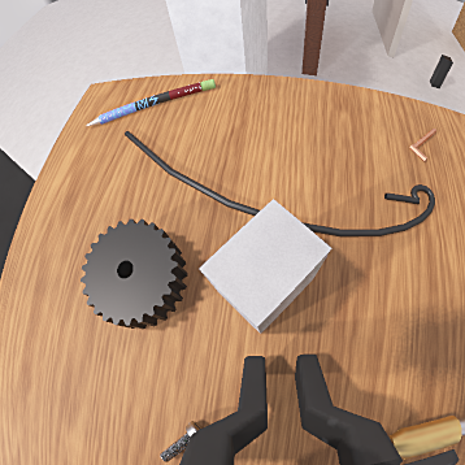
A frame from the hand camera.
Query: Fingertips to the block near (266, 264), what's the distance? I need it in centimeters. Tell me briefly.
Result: The straight-line distance between the gripper tips and the block near (266, 264) is 5.4 centimetres.
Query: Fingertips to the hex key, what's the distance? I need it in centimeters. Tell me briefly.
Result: The straight-line distance between the gripper tips and the hex key is 17.5 centimetres.
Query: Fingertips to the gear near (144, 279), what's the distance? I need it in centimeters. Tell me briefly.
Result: The straight-line distance between the gripper tips and the gear near (144, 279) is 7.6 centimetres.
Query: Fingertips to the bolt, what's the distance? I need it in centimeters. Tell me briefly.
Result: The straight-line distance between the gripper tips and the bolt is 6.3 centimetres.
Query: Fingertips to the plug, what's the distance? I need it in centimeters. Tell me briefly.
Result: The straight-line distance between the gripper tips and the plug is 8.5 centimetres.
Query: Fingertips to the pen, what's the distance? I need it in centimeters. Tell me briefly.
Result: The straight-line distance between the gripper tips and the pen is 20.1 centimetres.
